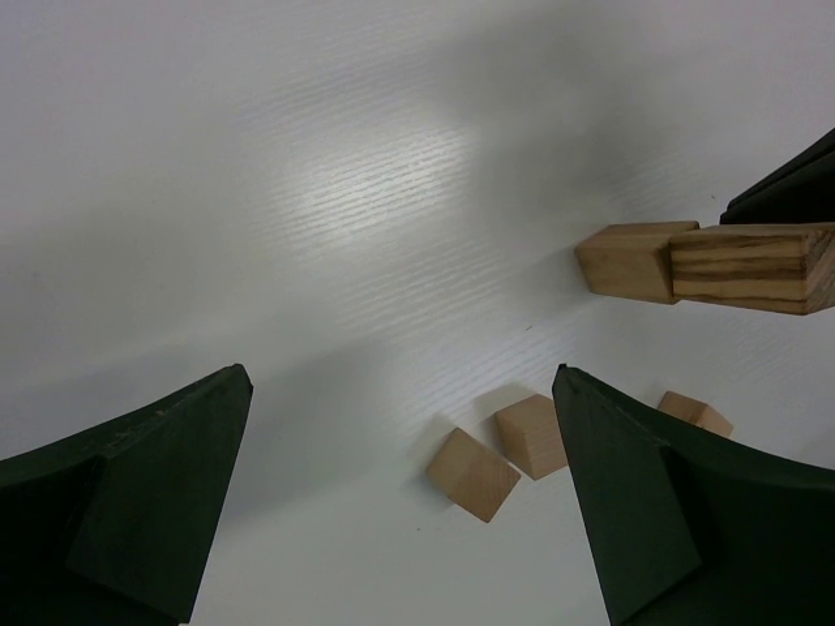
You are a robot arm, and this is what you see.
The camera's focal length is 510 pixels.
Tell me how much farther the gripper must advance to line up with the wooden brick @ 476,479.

1.6 centimeters.

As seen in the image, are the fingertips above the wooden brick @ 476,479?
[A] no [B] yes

B

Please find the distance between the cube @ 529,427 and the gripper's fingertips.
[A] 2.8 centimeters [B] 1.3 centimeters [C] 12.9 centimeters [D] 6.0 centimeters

C

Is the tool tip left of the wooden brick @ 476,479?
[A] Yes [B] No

A

